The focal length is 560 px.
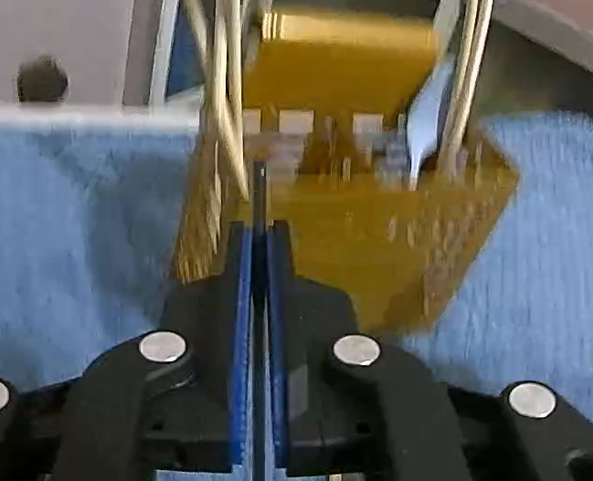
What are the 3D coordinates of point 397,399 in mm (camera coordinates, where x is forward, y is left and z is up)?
(74, -13, -22)

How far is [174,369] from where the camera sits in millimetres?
79

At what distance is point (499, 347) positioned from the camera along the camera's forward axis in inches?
14.19

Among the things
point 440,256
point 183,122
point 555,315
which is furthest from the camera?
point 183,122

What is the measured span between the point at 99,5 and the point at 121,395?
1.25 meters

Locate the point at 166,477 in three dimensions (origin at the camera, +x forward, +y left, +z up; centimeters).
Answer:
(24.9, 5.8, -11.7)

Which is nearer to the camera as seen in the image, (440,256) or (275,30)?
(275,30)

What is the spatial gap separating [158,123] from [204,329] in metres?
0.37

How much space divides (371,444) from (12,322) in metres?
0.26

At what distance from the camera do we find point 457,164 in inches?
12.28

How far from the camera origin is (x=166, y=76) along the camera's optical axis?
1.37 meters

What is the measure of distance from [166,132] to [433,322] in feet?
0.80

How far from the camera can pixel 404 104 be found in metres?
0.31

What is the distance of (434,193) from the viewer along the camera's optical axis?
0.25 meters

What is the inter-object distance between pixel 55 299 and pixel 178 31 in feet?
3.78

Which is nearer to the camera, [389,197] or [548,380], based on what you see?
[389,197]

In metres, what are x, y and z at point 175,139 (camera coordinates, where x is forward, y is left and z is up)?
(0.425, 0.093, 0.077)

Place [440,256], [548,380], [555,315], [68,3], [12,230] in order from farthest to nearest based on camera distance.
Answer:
[68,3]
[555,315]
[548,380]
[12,230]
[440,256]

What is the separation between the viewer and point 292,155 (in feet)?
1.00

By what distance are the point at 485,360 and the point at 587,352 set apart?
0.09 m

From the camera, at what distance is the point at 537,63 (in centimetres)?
108.2

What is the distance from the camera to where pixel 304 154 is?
0.31 metres

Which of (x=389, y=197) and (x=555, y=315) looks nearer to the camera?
(x=389, y=197)
